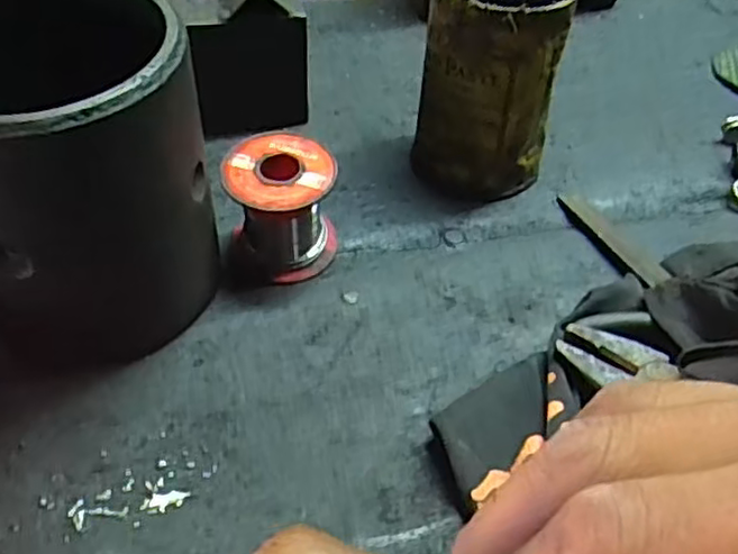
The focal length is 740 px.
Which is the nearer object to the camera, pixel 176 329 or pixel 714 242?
pixel 176 329

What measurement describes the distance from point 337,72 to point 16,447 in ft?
1.048

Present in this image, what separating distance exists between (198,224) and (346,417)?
10.5 cm

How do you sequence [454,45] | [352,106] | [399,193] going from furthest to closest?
[352,106]
[399,193]
[454,45]

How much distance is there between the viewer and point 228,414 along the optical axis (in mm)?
322

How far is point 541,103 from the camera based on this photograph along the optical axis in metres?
0.381

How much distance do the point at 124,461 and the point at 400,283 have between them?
0.150 metres

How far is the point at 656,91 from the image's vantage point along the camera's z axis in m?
0.512

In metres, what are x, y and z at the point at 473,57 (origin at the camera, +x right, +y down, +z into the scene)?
(0.051, -0.108, 0.361)

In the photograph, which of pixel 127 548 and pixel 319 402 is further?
pixel 319 402

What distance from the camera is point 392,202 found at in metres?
0.415

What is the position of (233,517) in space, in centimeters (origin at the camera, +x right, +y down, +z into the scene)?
(-5.3, 9.4, 29.5)

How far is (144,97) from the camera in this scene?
0.836ft

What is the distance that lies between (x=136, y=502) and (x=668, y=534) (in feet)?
0.774

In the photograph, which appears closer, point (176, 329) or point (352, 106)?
point (176, 329)

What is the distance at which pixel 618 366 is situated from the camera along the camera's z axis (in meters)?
0.310

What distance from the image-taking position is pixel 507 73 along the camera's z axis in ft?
1.182

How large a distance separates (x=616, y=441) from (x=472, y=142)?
0.276 metres

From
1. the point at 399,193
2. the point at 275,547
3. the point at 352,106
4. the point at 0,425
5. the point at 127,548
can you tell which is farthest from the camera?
the point at 352,106

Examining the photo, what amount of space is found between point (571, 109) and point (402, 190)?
0.144 m

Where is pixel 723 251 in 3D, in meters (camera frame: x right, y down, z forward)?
(0.187, -0.014, 0.389)

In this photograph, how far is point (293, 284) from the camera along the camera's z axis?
37.3 centimetres

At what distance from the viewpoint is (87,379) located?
0.333 m
